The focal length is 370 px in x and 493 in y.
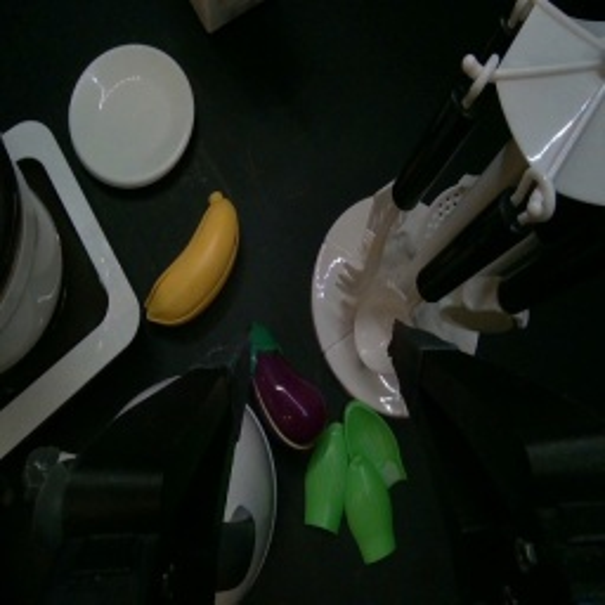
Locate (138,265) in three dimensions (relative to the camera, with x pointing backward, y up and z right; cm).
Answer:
(-29.3, 2.2, -13.0)

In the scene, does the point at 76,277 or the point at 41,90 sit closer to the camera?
the point at 76,277

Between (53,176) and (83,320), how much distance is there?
0.287ft

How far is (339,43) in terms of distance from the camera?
0.352 meters

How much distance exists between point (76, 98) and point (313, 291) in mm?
231

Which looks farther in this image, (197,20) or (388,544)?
(197,20)

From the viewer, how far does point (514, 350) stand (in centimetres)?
31.3

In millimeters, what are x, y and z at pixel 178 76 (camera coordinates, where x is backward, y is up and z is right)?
(-318, 147, -107)

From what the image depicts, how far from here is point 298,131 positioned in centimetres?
32.9

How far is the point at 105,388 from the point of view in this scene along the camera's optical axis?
272 mm

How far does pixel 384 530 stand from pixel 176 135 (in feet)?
0.931

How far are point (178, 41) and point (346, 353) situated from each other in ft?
0.854

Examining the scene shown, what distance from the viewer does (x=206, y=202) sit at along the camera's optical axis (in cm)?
30.8

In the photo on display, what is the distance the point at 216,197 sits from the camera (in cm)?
29.7

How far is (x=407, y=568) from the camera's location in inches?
10.45

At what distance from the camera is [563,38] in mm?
118
